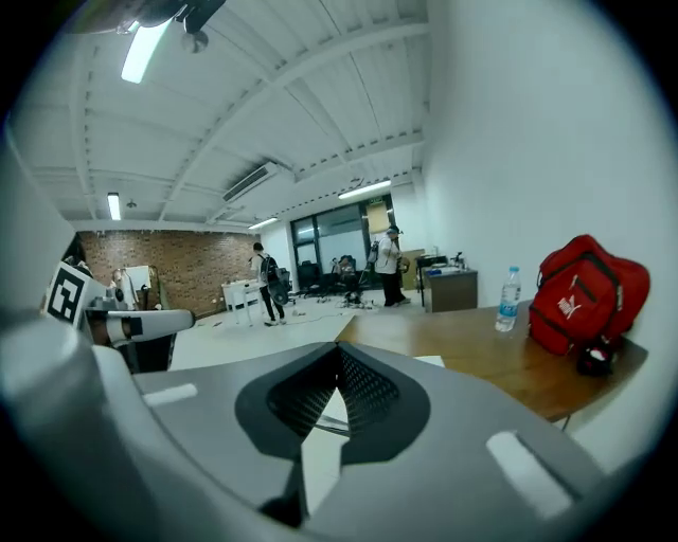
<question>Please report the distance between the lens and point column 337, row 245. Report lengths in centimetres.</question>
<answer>approx. 461.7 cm</answer>
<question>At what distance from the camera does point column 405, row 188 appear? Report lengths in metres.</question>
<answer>approx. 3.487 m</answer>
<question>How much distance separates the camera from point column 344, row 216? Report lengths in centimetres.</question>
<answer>approx. 445.6 cm</answer>
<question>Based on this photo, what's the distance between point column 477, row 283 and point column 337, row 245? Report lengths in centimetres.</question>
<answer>approx. 372.5 cm</answer>
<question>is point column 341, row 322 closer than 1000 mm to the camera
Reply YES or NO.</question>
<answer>NO</answer>
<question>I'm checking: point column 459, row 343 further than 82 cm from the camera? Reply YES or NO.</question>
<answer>NO</answer>
